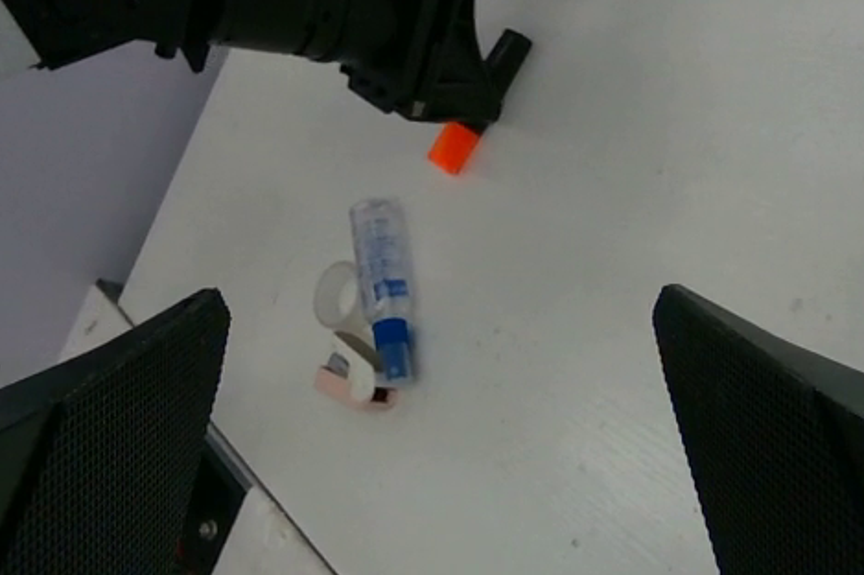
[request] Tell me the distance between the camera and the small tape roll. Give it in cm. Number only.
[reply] 52.7
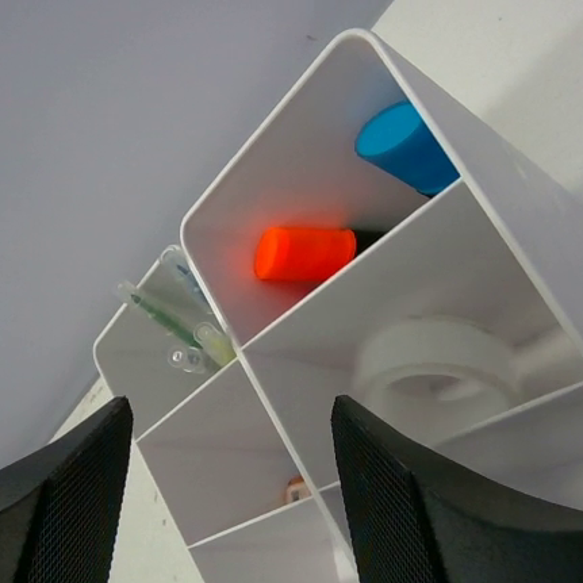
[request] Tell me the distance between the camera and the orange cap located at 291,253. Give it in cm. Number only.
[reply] 19.7
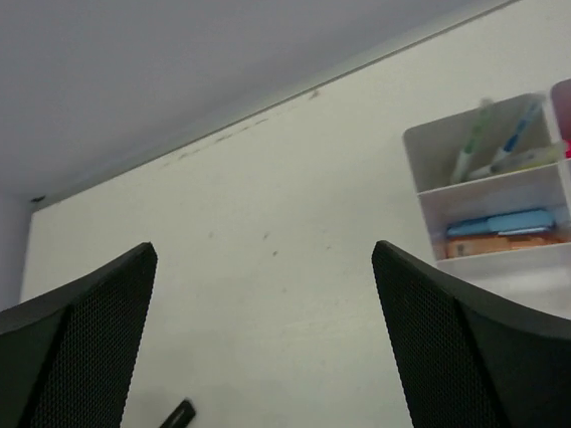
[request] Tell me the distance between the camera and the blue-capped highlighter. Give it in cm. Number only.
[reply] 34.1
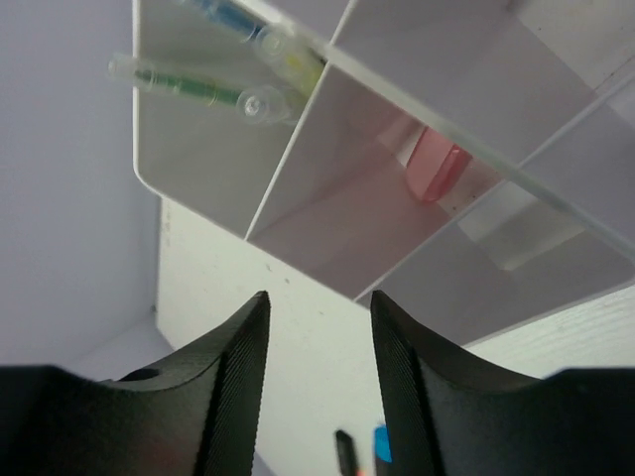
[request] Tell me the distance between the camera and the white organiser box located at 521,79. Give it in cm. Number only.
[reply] 12.5
